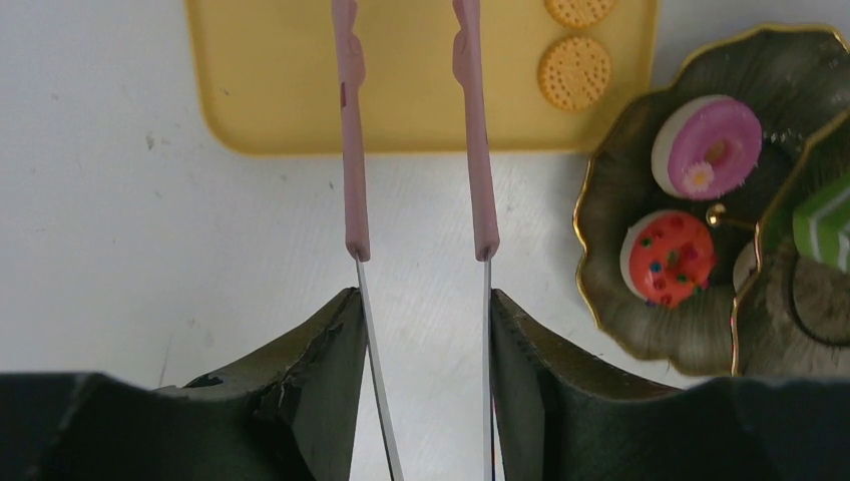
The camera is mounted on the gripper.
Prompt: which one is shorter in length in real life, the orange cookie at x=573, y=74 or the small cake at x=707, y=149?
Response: the orange cookie

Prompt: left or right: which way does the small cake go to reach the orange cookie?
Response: left

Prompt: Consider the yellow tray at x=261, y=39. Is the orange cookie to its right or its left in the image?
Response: right

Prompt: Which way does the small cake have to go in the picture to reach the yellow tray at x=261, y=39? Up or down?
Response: up

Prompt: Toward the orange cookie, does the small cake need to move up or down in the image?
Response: up

